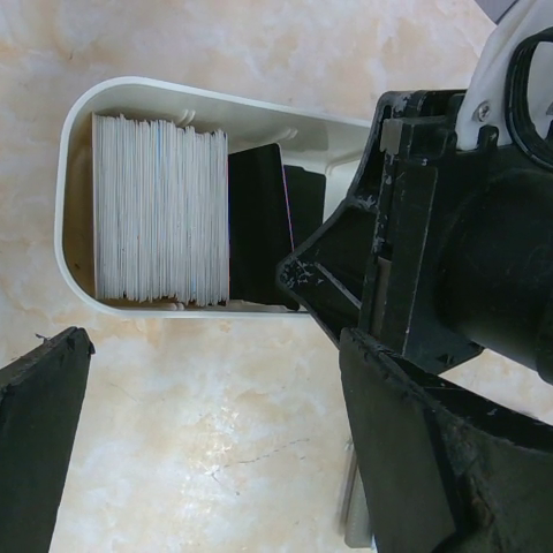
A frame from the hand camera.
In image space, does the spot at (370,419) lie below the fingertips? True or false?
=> true
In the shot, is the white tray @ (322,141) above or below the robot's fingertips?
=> above
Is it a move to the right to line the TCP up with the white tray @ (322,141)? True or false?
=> true
